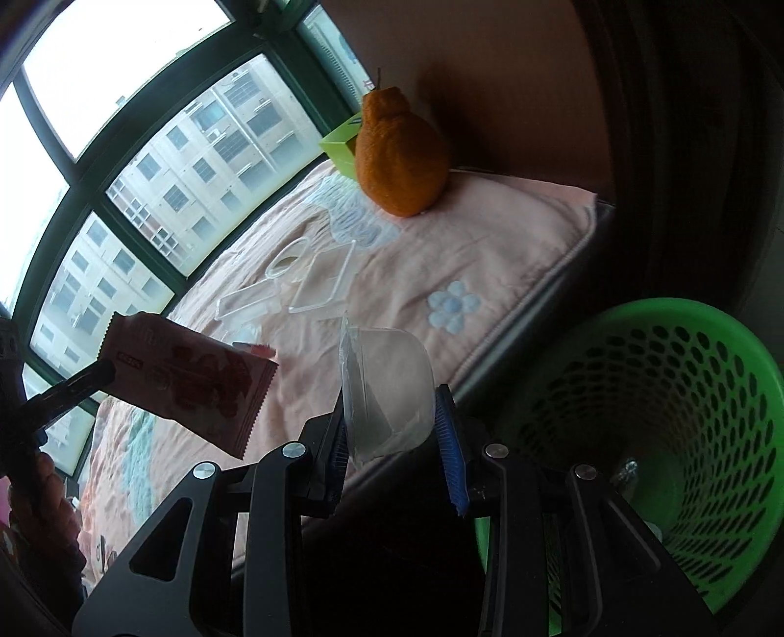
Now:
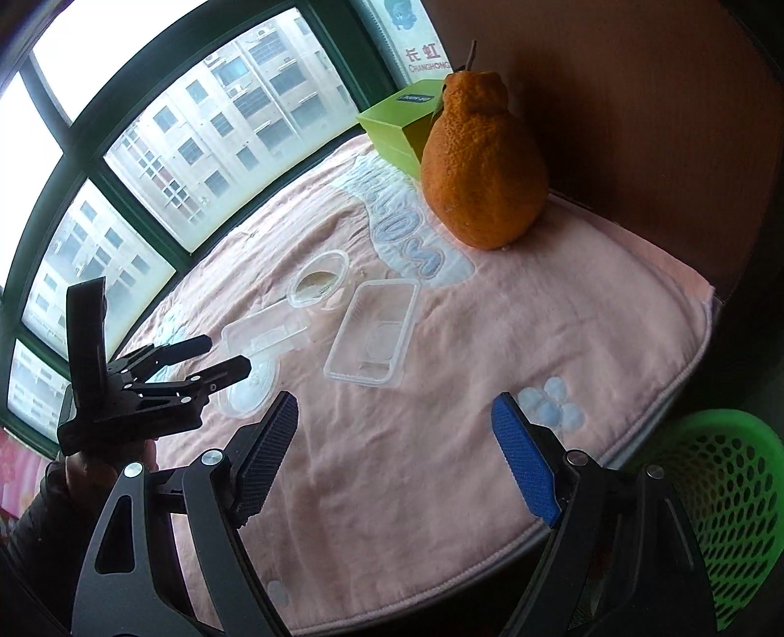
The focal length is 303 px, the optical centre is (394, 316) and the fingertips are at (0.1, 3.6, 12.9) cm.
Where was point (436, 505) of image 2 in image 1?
[369, 386]
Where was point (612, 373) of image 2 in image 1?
[500, 266]
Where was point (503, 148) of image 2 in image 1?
[403, 137]
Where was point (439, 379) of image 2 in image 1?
[371, 301]
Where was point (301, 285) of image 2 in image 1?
[275, 267]
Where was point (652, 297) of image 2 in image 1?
[534, 212]
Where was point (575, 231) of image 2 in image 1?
[473, 186]
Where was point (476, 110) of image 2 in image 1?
[382, 116]
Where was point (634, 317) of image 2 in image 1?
[520, 229]
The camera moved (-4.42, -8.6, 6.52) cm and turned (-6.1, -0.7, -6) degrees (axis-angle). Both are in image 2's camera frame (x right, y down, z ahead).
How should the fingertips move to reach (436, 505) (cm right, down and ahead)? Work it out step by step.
In image 1: (369, 386)
Lens distortion: too large to triangulate
Estimated depth ≈ 15.2 cm
Right of the camera ≈ 2.5 cm
Down from the camera ≈ 11.1 cm
Offset = (right, down, depth) − fingertips = (2.5, 11.1, 15.2) − (0.1, 3.6, 12.9) = (2.4, 7.5, 2.3) cm
Would closing now pinch that exact spot? no
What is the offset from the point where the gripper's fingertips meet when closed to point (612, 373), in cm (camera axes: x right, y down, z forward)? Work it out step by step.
In image 1: (500, 266)
Lens distortion: too large to triangulate
Estimated depth ≈ 14.6 cm
Right of the camera ≈ 13.2 cm
Down from the camera ≈ 3.4 cm
Offset = (right, down, depth) − fingertips = (13.2, 3.4, 14.6) − (0.1, 3.6, 12.9) = (13.1, -0.2, 1.7) cm
Would closing now pinch that exact spot? no
